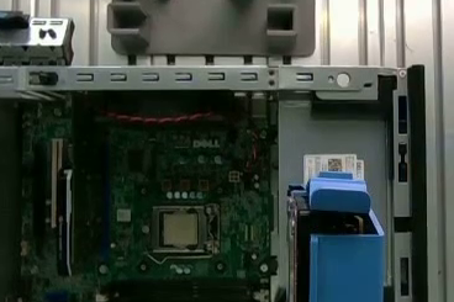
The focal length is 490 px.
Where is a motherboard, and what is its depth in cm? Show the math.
Pixel: (148, 201)
Opposite edges: (22, 223), (272, 223)
Apparent size = 272 - 22 = 250 px
Actual size: about 24.3 cm
Depth = focal length * actual size / apparent size = 490 * 24.3 / 250 = 47.6 cm
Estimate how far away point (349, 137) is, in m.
0.348
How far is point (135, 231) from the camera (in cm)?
47.6
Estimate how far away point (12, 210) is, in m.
0.457
